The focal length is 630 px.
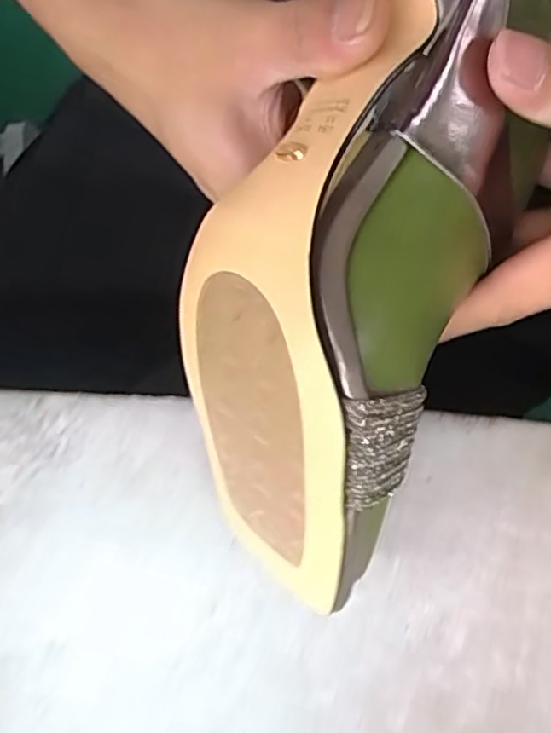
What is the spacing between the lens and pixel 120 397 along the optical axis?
0.265m

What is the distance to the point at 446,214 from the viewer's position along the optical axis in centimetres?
18.9

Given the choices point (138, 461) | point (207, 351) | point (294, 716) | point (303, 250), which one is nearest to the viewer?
point (303, 250)

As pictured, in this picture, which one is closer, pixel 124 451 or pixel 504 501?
pixel 504 501

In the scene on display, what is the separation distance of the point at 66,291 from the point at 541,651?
38.4cm

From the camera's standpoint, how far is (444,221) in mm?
189

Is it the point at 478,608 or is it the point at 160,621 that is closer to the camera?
the point at 478,608

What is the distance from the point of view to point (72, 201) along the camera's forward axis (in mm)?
468

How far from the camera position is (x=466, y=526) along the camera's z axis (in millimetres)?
225

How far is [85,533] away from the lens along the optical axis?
0.251m

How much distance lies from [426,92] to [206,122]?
0.260 feet

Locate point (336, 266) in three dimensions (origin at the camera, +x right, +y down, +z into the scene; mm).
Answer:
(18, -29, 173)

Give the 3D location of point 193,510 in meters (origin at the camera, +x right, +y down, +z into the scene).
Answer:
(-0.027, 0.050, 0.247)

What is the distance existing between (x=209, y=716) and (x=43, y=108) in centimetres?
187.9

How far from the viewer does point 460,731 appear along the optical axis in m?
0.213

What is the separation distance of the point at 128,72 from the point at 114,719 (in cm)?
22.4

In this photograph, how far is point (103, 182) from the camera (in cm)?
46.9

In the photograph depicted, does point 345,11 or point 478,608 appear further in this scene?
point 478,608

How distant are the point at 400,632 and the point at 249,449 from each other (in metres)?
0.090

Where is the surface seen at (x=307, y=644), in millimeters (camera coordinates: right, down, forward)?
(14, 95, 231)

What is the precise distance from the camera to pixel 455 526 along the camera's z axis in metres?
0.226

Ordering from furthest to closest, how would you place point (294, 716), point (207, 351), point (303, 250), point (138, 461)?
1. point (138, 461)
2. point (294, 716)
3. point (207, 351)
4. point (303, 250)

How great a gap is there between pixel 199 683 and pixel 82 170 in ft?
1.171
